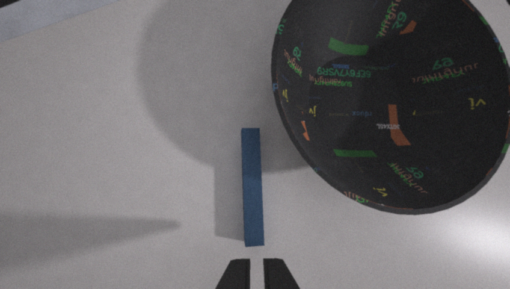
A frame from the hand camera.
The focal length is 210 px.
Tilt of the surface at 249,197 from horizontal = 0 deg
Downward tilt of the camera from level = 80 deg
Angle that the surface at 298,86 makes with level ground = 47 deg
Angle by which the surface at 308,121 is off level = 46 deg
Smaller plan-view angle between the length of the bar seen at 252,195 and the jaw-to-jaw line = 89 deg
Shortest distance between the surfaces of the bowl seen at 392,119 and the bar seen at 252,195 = 1.0 inches
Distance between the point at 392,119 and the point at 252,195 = 5.2 inches
